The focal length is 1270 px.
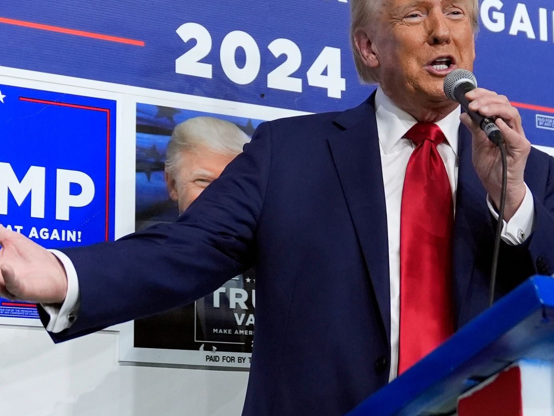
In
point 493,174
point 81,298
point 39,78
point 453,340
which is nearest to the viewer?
point 453,340

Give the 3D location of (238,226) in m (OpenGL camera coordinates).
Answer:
(-0.07, -0.03, -2.22)

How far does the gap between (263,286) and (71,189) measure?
25.8 inches

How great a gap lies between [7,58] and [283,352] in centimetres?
94

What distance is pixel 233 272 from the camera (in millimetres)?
2245

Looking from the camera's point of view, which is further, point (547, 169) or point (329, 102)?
point (329, 102)

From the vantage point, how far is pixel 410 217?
2.26 metres

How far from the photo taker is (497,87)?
3.46 metres

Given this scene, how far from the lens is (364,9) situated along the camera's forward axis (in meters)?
2.56

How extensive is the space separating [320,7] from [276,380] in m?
1.30

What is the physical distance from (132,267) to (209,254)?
20cm

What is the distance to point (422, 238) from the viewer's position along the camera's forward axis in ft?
7.36

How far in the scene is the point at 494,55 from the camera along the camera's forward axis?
3.46 meters

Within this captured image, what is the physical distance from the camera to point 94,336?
8.95ft

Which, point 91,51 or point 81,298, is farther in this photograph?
point 91,51

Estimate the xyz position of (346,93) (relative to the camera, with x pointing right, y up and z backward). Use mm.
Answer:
(172, 286, -3199)

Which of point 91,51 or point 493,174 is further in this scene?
point 91,51

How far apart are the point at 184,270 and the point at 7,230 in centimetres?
37

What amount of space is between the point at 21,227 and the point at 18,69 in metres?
0.34

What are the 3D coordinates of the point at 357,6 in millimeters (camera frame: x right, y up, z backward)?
(164, 410, -2583)

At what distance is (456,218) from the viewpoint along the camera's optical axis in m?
2.26

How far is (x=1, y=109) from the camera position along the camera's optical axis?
2643 millimetres

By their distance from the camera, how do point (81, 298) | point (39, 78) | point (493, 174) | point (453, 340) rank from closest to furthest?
point (453, 340) < point (81, 298) < point (493, 174) < point (39, 78)
